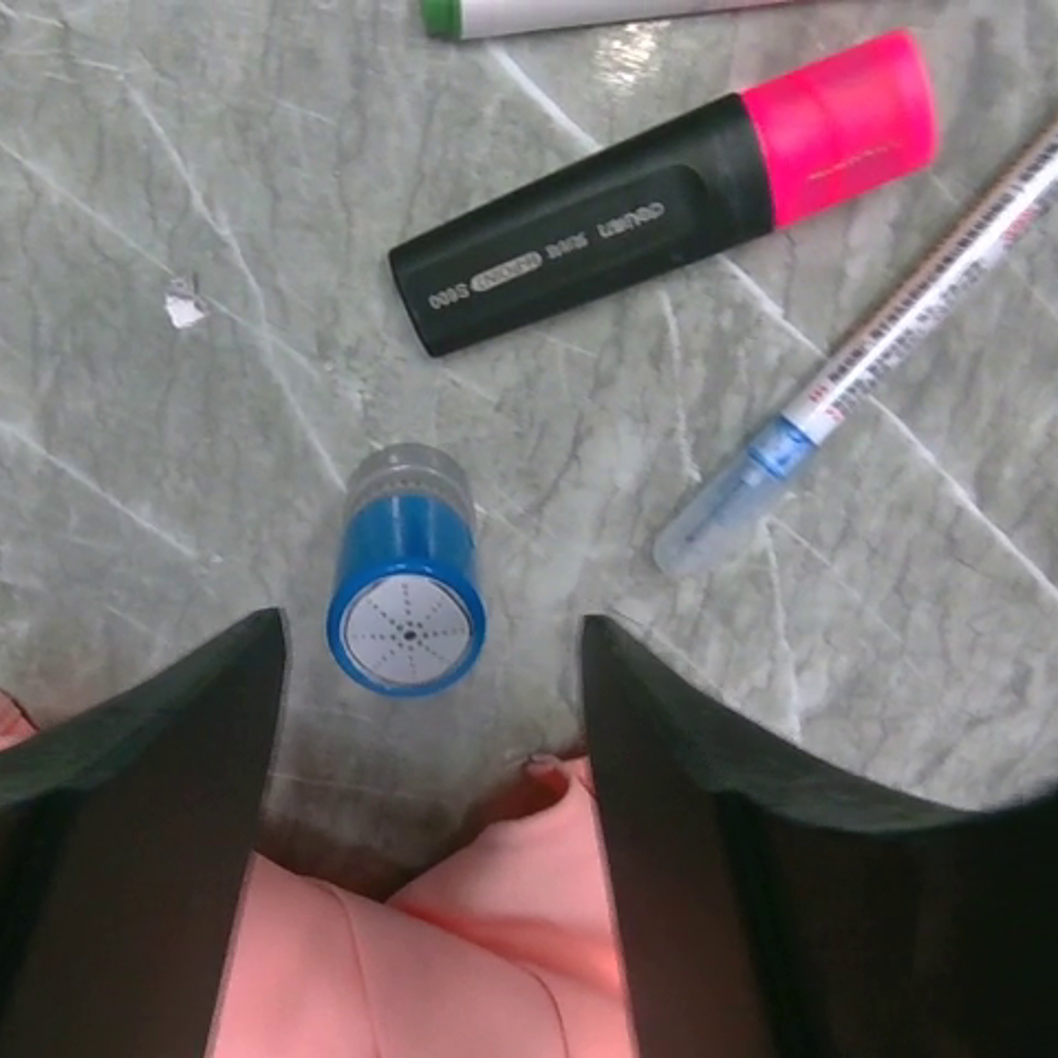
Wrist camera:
Distance from the blue-capped white pen at <737, 497> to the pink-and-black marker at <765, 155>?
Options: 0.073 meters | 0.122 meters
Answer: 0.073 meters
How far does the pink-and-black marker at <765, 155> extend at its longest?
Options: 0.207 meters | 0.147 meters | 0.105 meters
Answer: 0.105 meters
What width must the gripper clear to close on the pink-and-black marker at <765, 155>?
Options: 0.026 meters | 0.007 meters | 0.013 meters
Answer: 0.026 meters
The salmon-pink cloth at <488, 959> and the pink-and-black marker at <765, 155>: which one is nearer to the camera?
Options: the pink-and-black marker | the salmon-pink cloth
Answer: the pink-and-black marker
Say the depth of the blue-capped white pen at <737, 497>.
Options: 0.304 meters | 0.197 meters
Answer: 0.197 meters
